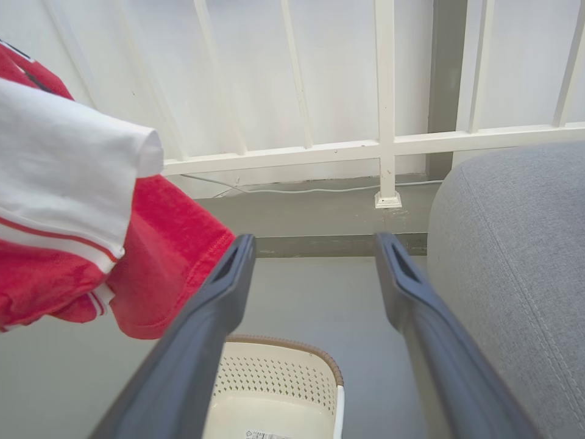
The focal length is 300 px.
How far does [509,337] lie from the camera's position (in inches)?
9.61

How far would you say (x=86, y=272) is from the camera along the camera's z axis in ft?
0.542

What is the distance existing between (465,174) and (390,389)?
378 millimetres

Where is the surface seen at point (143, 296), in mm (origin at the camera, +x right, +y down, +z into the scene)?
(-99, 51, 202)

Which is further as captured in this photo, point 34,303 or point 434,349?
point 34,303

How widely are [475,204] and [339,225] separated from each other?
440mm

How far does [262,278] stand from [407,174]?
0.582 metres

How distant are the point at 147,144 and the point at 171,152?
0.941 meters

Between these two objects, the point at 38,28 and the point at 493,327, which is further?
the point at 38,28

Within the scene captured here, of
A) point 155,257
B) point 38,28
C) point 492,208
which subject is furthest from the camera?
point 38,28

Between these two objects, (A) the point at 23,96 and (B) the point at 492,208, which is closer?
(A) the point at 23,96

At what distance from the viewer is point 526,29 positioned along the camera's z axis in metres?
0.707

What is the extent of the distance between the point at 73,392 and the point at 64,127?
727mm

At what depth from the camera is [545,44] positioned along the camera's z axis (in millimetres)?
714

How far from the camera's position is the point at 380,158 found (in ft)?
2.500

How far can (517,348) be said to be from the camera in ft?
0.764

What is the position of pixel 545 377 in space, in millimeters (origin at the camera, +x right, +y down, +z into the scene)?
(184, 115, 204)

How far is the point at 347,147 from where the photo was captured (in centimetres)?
76.3

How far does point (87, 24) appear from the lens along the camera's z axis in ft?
2.568

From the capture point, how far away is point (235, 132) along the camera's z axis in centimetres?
81.5

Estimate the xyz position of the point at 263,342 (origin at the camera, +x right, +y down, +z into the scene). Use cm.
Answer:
(-4.5, 19.5, 47.4)

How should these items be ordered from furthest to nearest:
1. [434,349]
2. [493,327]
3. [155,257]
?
[493,327] > [155,257] > [434,349]

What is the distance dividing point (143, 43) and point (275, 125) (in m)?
0.436
